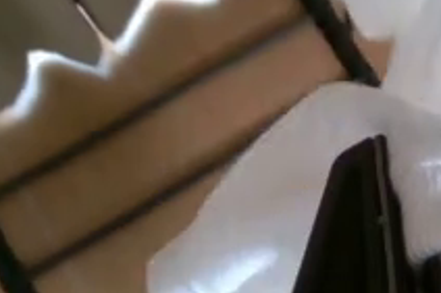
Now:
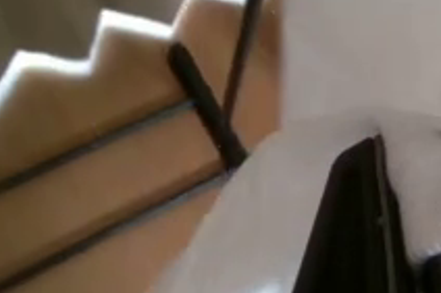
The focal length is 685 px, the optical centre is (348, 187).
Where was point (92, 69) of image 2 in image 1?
out of view
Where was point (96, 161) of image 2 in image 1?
[226, 81]
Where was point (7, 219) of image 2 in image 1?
[151, 141]
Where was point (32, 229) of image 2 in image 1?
[174, 149]
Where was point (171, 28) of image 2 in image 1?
out of view
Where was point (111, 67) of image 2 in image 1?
out of view
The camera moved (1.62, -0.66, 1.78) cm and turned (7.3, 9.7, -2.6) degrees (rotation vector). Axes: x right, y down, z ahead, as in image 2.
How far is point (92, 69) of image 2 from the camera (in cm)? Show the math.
Match in image 1: out of view, so can't triangulate
Estimated depth ≈ 132.7 cm
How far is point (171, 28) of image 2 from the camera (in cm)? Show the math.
Match in image 1: out of view, so can't triangulate
Estimated depth ≈ 137.7 cm
